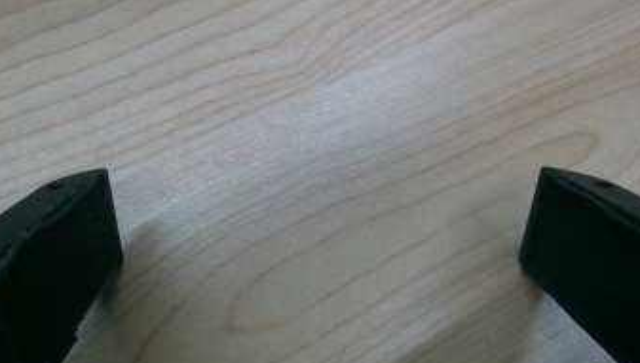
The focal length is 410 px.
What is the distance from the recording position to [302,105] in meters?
0.110

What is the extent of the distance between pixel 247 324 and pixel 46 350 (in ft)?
0.127

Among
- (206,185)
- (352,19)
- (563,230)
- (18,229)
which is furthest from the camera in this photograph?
(352,19)

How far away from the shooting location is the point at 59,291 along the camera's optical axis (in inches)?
2.45

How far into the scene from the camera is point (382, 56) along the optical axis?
0.119 metres

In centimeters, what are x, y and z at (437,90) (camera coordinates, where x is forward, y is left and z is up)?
(11.6, -3.2, 2.5)

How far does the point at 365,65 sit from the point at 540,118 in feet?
0.160

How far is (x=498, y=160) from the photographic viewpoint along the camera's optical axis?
0.108 metres

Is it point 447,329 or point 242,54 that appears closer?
point 447,329

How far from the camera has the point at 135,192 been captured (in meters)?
0.097

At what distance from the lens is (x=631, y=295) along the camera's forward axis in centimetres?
6.7

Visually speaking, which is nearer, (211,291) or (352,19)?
(211,291)

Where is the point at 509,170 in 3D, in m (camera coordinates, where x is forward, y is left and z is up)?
(0.107, -0.048, 0.003)

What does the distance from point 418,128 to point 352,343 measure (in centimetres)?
5.7

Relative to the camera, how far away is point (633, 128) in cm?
11.6

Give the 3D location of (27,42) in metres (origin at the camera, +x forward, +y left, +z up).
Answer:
(0.112, 0.083, 0.040)

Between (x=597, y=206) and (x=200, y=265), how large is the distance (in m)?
0.077

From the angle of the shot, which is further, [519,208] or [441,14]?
[441,14]

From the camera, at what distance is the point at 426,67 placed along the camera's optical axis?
4.67 inches

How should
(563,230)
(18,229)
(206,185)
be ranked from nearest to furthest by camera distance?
(18,229)
(563,230)
(206,185)

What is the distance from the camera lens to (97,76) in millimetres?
109
